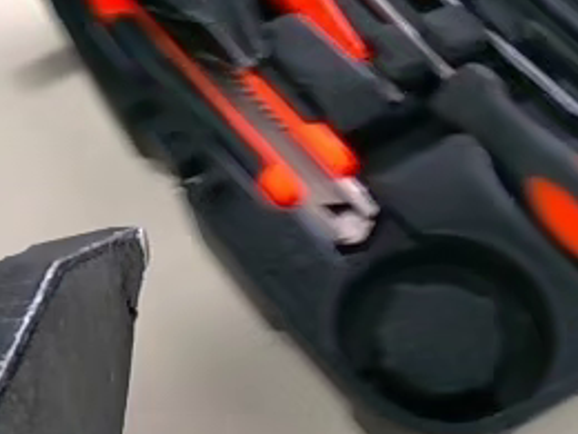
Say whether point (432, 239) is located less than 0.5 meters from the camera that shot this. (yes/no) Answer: Yes.
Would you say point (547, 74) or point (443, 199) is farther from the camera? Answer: Point (547, 74).
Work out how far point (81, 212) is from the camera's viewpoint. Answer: 0.269 meters.
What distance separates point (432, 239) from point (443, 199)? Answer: 0.014 meters.
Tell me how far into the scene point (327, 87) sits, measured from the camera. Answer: 0.272 meters.
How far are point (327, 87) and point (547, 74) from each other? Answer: 0.074 meters.
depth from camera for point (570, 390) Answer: 0.202 meters.
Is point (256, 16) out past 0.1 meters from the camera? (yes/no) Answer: Yes.
